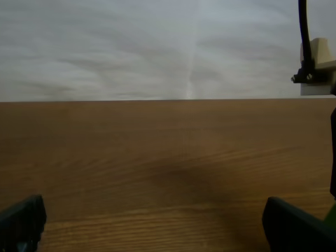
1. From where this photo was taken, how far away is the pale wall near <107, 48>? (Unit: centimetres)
about 56.3 centimeters
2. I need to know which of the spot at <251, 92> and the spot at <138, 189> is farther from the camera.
the spot at <251, 92>
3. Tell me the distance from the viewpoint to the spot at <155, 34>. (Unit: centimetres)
about 57.7 centimeters
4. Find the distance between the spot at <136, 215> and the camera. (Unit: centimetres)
about 30.5 centimeters
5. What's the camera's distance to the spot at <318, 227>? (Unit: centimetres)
about 7.1 centimeters
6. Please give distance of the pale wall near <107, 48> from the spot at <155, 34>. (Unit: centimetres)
about 12.6 centimeters
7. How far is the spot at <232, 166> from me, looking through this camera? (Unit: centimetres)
about 42.8 centimeters
